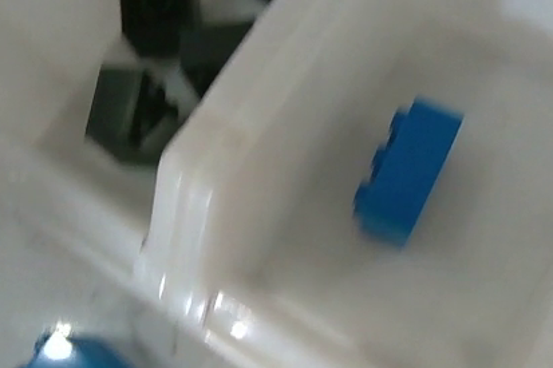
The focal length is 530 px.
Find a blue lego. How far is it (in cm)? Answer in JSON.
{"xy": [409, 162], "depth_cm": 18.8}
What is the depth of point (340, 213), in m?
0.22
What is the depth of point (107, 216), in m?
0.18
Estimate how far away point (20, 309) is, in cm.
22.5
